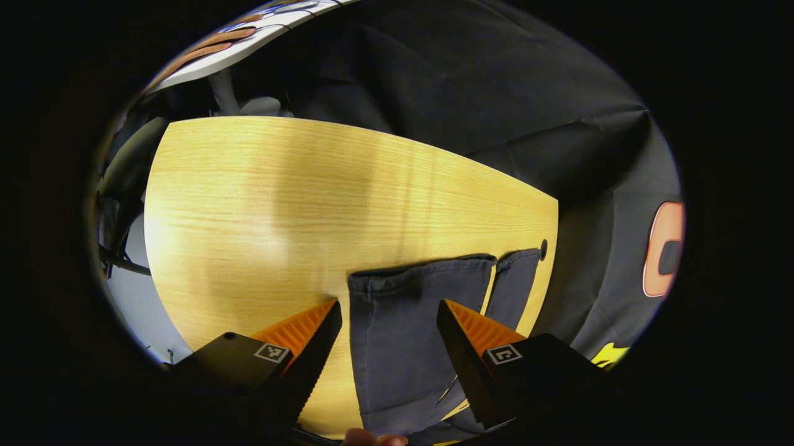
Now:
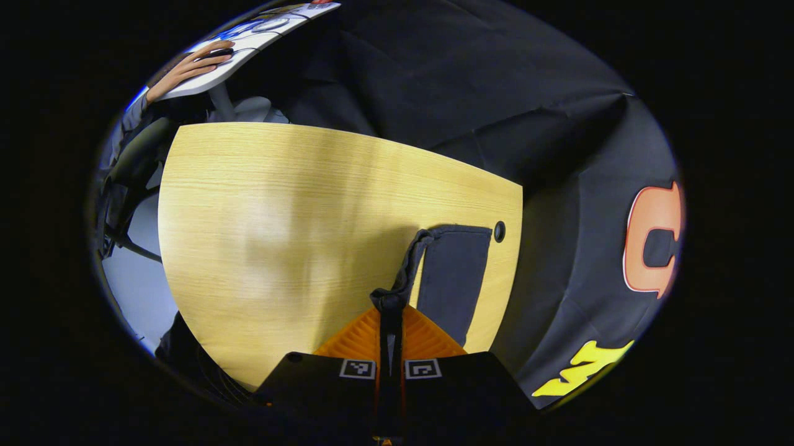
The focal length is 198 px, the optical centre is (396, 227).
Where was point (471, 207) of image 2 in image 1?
[529, 230]
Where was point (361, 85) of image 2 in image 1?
[385, 87]
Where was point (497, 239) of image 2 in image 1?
[542, 257]
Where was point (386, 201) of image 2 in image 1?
[472, 235]
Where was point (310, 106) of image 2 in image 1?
[325, 108]
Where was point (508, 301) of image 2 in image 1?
[539, 313]
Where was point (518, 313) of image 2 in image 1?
[548, 324]
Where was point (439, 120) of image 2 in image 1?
[472, 129]
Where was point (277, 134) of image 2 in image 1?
[341, 143]
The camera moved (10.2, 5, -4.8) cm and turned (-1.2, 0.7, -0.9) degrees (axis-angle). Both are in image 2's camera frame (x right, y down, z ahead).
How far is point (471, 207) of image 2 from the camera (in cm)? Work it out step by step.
Same point in image 1: (529, 230)
Lens distortion: too large to triangulate
Depth ≈ 36.8 cm
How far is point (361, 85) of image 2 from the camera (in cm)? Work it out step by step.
Same point in image 1: (385, 87)
Lens distortion: too large to triangulate
Depth ≈ 58.5 cm
